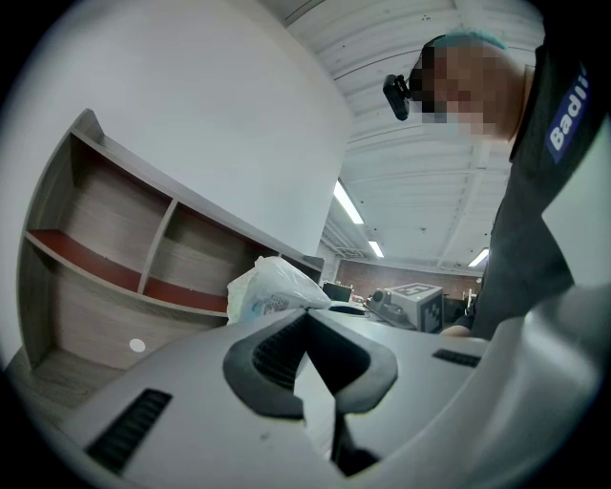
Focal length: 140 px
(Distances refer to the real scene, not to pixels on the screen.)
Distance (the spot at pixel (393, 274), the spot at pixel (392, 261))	0.461 m
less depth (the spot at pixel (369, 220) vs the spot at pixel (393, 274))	the spot at pixel (369, 220)
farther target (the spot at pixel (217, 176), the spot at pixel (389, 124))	the spot at pixel (389, 124)
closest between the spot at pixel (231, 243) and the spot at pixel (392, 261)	the spot at pixel (231, 243)
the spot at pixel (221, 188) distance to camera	0.408 m
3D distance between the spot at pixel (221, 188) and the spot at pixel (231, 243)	0.180 m
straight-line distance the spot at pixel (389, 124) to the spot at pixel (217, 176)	1.746 m
